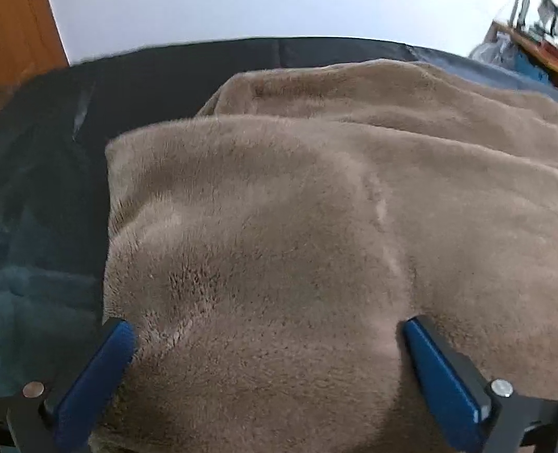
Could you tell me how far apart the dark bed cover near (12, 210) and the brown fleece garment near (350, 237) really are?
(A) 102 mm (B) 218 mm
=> (B)
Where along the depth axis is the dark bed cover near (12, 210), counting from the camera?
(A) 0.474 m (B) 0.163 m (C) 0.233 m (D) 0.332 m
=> (B)
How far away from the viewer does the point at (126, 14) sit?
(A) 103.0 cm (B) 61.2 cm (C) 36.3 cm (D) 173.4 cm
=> (A)
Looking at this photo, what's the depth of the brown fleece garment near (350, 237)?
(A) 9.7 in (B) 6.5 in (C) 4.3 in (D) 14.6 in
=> (C)
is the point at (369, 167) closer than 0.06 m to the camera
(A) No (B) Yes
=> (A)
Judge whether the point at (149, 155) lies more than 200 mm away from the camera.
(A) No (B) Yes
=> (A)
